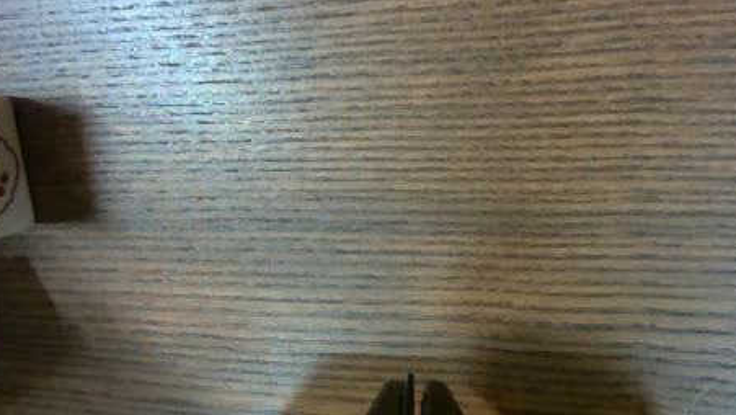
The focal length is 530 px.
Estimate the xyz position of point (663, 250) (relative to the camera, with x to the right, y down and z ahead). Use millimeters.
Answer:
(54, 8, 91)

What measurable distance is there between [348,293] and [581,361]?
0.161ft

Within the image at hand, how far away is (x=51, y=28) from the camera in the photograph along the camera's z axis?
11.6cm

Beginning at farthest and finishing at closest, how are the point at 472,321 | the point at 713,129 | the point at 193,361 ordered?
the point at 193,361
the point at 472,321
the point at 713,129

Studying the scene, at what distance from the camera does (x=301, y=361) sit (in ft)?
0.394

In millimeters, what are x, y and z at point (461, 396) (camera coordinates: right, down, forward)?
(20, 40, 111)

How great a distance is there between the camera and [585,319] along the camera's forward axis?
0.099 meters

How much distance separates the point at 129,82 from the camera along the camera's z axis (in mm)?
114

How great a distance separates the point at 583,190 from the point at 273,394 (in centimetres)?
8.3

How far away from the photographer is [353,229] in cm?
10.8

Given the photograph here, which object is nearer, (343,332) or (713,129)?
(713,129)

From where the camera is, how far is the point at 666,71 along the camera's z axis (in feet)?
0.274

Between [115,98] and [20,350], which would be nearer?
[115,98]

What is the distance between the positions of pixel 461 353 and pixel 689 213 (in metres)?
0.051

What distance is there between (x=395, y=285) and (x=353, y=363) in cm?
2.2

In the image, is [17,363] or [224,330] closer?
[224,330]

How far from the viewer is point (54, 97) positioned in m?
0.120

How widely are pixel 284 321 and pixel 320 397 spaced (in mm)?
20

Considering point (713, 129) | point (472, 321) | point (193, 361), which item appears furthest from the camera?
point (193, 361)

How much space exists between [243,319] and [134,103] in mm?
52

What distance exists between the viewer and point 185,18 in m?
0.106

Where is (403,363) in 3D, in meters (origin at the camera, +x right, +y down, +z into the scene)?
(0.008, 0.033, 0.113)

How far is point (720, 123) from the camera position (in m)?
0.083
